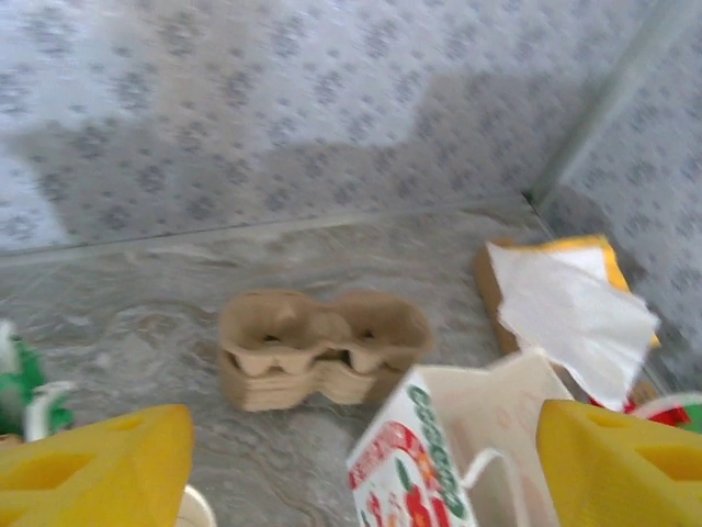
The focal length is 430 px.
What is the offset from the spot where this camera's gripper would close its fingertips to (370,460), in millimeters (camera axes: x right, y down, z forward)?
(12, 155, 322)

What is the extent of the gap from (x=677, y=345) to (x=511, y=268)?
307 millimetres

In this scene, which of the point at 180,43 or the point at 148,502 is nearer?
the point at 148,502

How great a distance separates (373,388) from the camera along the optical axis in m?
0.468

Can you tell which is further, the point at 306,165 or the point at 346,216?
the point at 346,216

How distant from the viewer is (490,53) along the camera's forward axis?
0.597 m

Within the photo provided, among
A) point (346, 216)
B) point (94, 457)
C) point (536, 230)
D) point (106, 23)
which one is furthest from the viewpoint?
point (536, 230)

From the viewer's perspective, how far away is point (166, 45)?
451 millimetres

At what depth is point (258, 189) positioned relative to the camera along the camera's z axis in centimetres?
65.5

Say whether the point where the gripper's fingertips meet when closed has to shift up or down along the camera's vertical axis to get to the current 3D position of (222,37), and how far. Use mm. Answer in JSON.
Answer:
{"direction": "up", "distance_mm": 280}

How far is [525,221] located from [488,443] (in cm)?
53.4

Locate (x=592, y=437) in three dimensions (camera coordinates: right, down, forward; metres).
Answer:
(0.040, 0.030, 0.073)

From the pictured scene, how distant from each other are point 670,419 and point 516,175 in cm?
48.9

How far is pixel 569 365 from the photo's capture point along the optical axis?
0.572 m

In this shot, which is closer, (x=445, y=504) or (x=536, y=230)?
(x=445, y=504)

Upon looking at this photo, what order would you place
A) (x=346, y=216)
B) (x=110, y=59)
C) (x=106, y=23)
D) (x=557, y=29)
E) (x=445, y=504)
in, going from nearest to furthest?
(x=445, y=504) → (x=106, y=23) → (x=110, y=59) → (x=557, y=29) → (x=346, y=216)

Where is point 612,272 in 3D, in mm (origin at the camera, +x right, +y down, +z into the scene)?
(413, 14, 688)

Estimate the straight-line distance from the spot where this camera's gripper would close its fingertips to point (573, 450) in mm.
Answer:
41

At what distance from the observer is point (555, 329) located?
0.615 metres

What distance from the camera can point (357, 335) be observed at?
48.4cm

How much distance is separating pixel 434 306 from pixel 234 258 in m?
0.313

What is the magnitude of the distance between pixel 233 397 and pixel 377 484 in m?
0.176

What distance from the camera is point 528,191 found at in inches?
35.47

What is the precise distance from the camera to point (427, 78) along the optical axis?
1.959 ft

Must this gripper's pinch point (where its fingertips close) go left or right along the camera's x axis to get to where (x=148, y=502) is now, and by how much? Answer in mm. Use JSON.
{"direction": "left", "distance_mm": 39}

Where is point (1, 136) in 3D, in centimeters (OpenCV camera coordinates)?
(-39.0, -14.0, 46.8)

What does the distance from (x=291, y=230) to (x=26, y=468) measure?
64.1 cm
